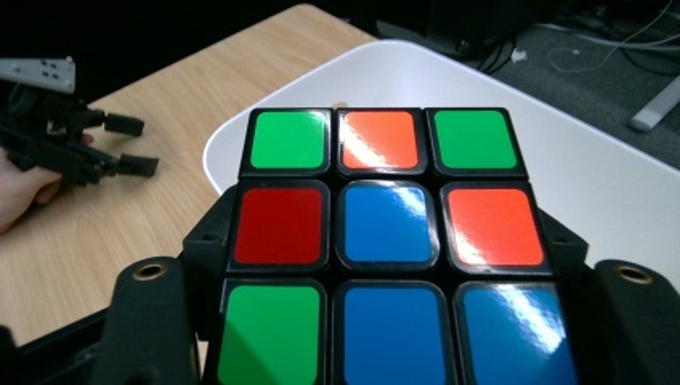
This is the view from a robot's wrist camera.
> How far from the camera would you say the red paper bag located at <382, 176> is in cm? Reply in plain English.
I can't see the red paper bag here.
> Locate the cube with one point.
<377, 241>
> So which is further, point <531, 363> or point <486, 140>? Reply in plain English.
Probably point <486, 140>.
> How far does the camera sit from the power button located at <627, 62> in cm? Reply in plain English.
I can't spot any power button.
